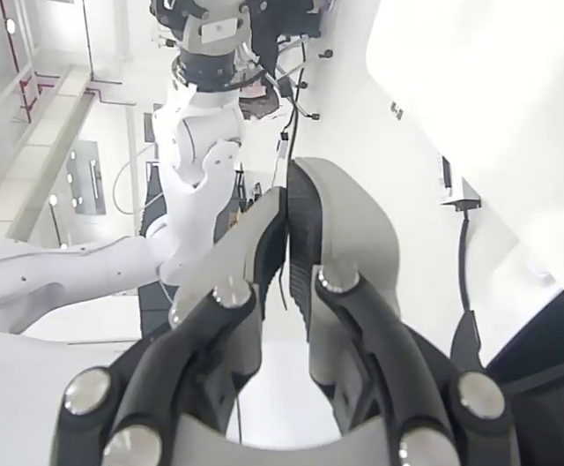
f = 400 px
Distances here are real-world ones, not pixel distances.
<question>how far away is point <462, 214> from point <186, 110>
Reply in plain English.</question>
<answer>roughly 50.1 in</answer>
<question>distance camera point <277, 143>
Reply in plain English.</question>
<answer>Roughly 161.9 in from the viewpoint.</answer>
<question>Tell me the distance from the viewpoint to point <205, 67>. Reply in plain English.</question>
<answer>It's roughly 15.2 in from the lens.</answer>
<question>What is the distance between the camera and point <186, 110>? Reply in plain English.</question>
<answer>The camera is 17.3 in from point <186, 110>.</answer>
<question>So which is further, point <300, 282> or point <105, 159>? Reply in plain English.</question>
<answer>It would be point <105, 159>.</answer>
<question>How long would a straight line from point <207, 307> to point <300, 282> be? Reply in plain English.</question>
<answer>Roughly 1.6 in in a straight line.</answer>
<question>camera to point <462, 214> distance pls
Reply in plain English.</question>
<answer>Estimated at 56.9 in.</answer>
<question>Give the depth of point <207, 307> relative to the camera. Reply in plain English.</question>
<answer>Roughly 3.3 in from the viewpoint.</answer>
